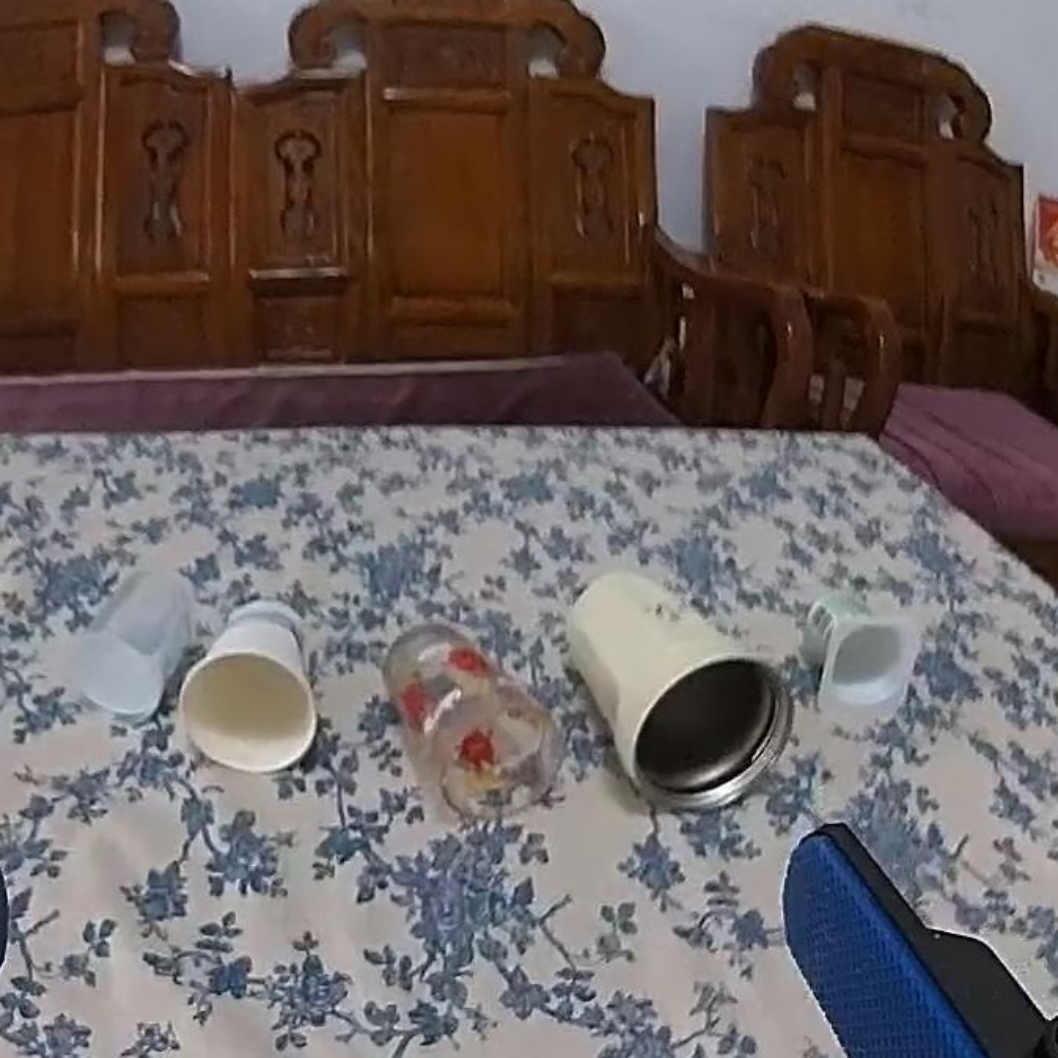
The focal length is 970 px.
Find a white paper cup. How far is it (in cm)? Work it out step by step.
Position in the image: (249, 705)
Endpoints: (179, 705), (310, 679)
Size in pixels = √((310 - 179)² + (705 - 679)²) = 134 px
Real size ≈ 7.0 cm
Depth = focal length · real size / size in pixels = 970 · 7.0 / 134 = 50.7 cm
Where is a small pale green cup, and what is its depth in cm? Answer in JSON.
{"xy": [859, 653], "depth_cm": 54.1}
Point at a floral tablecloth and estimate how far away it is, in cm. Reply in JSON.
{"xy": [371, 1011], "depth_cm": 36.5}
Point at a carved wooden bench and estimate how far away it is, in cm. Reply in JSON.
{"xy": [120, 241], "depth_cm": 147.9}
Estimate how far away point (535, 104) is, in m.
1.467
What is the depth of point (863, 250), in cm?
155.1
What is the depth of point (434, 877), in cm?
43.6
